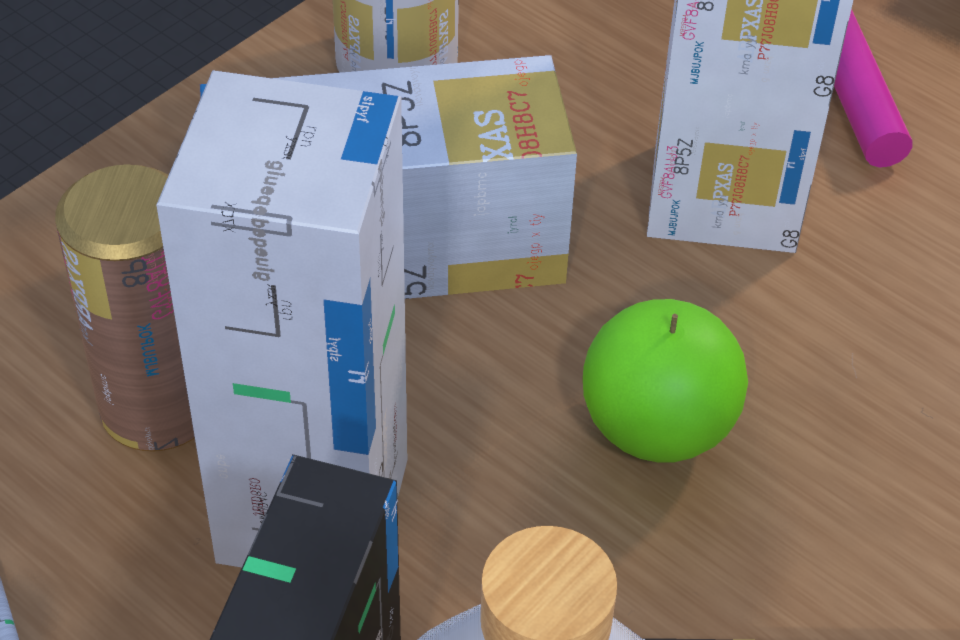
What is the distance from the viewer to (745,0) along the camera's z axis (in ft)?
2.548

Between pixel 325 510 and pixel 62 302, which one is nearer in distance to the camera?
pixel 325 510

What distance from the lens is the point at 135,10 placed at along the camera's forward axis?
7.637 ft

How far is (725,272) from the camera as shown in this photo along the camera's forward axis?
881 millimetres

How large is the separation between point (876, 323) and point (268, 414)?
0.329 m

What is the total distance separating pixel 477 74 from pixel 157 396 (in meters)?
0.213

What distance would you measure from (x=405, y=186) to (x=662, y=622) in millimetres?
224

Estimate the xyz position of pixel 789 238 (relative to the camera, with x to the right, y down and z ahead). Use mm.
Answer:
(152, -40, 883)

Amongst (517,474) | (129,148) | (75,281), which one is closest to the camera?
(75,281)

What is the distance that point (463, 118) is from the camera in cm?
81.9

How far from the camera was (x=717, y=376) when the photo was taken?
30.04 inches

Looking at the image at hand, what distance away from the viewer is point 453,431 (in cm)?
81.4

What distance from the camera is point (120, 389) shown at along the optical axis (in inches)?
30.18

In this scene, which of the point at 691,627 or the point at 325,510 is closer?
the point at 325,510

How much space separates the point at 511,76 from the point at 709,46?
9.7cm

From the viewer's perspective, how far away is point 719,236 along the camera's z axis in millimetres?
888

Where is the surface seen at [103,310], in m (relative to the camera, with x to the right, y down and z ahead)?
(-0.153, -0.004, 0.728)

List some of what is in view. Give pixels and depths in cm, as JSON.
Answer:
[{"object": "box", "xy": [287, 288], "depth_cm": 62.0}]
